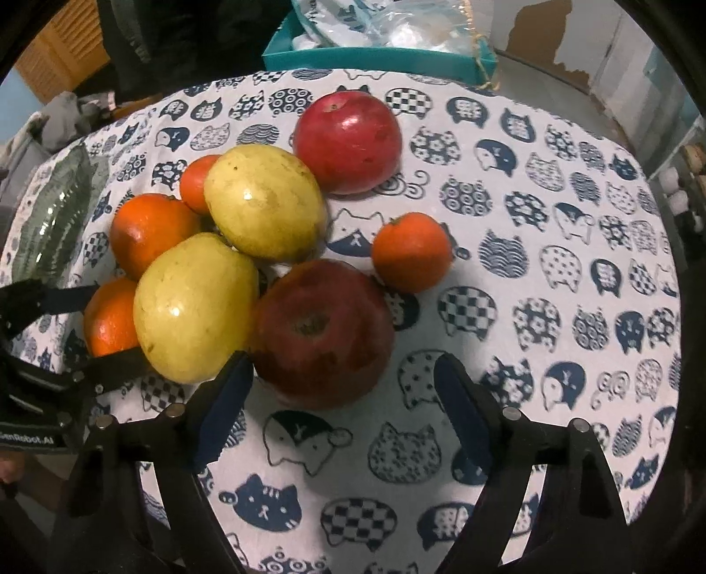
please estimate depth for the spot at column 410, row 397 Roughly 141 millimeters.
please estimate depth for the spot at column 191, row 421 Roughly 65 millimeters.
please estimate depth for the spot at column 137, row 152 Roughly 195 millimeters.
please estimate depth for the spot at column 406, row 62 Roughly 278 millimeters.
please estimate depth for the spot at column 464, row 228 Roughly 173 millimeters.
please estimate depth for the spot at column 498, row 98 Roughly 178 millimeters.
